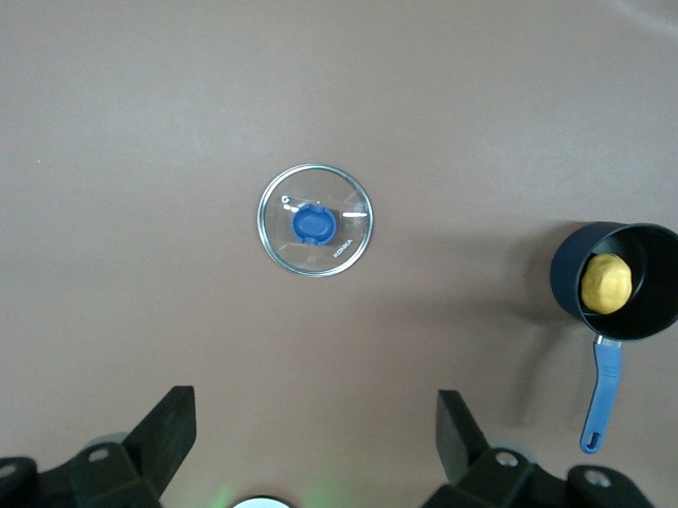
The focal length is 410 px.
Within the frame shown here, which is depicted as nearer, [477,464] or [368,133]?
[477,464]

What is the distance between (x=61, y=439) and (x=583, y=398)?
2.878 ft

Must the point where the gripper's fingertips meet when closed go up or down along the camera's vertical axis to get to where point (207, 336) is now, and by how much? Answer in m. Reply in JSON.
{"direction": "down", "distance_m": 0.062}

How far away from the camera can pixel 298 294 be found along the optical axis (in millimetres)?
645

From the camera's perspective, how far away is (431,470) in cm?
70.4

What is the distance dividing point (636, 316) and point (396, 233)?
38.8 centimetres

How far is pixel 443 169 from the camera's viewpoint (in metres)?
0.616

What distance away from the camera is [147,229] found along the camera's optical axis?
62.3 cm

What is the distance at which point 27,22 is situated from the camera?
1.869 ft

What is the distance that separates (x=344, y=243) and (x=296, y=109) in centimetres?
21.0

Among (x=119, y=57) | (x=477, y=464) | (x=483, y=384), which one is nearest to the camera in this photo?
(x=477, y=464)

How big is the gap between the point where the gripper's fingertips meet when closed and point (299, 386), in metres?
0.533

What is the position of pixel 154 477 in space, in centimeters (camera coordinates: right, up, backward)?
(-5.7, -6.6, -12.3)

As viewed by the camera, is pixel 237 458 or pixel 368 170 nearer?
pixel 368 170

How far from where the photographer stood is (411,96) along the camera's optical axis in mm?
597

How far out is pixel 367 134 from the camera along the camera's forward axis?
605 millimetres

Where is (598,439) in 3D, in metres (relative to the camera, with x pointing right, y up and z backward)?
(0.379, -0.269, -0.602)

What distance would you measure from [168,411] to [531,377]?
67.7 cm

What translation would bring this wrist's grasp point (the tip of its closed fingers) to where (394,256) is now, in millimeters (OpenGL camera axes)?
(91, 65, -473)

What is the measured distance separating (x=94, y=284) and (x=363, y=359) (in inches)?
17.32

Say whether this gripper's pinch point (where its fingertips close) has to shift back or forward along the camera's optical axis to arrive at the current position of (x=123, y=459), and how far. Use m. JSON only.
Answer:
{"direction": "back", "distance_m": 0.062}

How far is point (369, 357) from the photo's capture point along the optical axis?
0.666m

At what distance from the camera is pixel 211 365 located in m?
0.663

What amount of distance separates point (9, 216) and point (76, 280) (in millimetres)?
135

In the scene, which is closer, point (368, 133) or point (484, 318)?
point (368, 133)

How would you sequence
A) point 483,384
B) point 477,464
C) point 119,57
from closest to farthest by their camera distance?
point 477,464, point 119,57, point 483,384

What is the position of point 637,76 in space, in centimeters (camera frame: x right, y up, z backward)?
(43.3, 26.8, -59.8)
